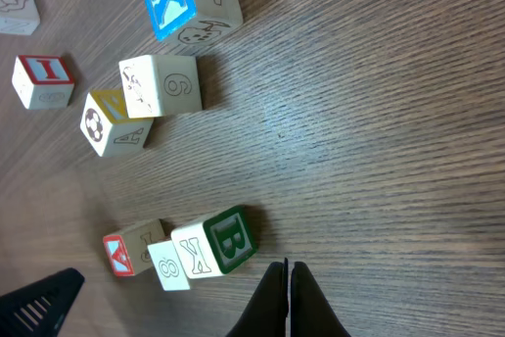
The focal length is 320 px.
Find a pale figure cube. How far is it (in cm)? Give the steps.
Position in the image: (160, 76)
Endpoints: (124, 89), (198, 80)
Span in pixels = sqrt((198 - 124)^2 + (89 - 80)^2) = 75 px
True span: about 3.8 cm
Depth = focal length * true span / span in pixels = 320 * 3.8 / 75 = 16.2 cm
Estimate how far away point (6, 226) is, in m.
0.47
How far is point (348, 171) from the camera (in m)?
0.14
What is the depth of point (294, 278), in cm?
8.0
